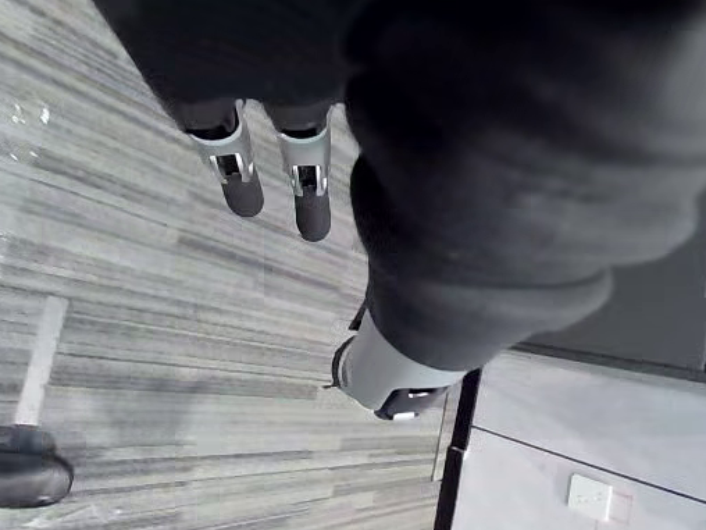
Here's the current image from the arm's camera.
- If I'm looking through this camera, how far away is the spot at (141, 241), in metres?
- About 0.58m
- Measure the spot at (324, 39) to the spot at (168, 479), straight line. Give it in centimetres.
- About 69cm
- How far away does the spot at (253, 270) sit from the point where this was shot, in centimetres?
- About 69cm
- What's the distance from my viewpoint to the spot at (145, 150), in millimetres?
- About 576mm
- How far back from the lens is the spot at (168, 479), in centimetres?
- About 61cm
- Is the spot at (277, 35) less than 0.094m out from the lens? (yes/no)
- Yes
